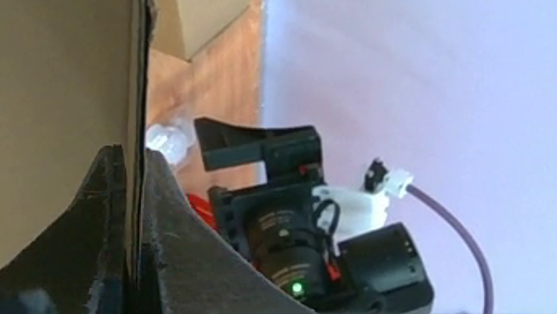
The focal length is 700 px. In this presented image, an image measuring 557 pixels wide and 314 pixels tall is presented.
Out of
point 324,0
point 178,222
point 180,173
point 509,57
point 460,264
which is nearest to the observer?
point 178,222

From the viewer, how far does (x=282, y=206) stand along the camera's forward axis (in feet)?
2.015

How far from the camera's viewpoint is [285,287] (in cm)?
55.5

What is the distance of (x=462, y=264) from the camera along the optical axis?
92.1cm

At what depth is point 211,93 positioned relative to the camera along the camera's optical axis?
807 millimetres

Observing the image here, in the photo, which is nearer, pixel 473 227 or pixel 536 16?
pixel 536 16

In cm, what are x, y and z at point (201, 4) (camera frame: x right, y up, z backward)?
(-6.7, 13.3, -59.9)

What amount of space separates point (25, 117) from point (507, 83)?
0.602 meters

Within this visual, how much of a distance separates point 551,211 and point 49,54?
71.0 cm

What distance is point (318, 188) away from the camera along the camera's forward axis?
0.628 meters

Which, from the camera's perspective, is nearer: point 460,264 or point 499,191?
point 499,191

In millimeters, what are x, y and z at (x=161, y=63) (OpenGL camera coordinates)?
(-118, 93, -689)

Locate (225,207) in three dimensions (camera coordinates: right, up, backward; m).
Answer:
(-0.048, -0.043, -0.618)

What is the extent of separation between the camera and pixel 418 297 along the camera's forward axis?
560mm

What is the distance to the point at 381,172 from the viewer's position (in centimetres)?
63.8

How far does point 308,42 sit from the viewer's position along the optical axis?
2.732 ft

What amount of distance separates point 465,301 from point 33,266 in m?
0.932

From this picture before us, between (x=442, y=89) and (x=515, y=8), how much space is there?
13.1cm

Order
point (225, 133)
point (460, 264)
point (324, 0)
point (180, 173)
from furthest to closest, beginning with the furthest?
point (460, 264), point (180, 173), point (324, 0), point (225, 133)

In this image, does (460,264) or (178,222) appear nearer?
(178,222)

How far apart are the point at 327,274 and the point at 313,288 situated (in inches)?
0.80

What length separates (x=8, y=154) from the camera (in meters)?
0.192
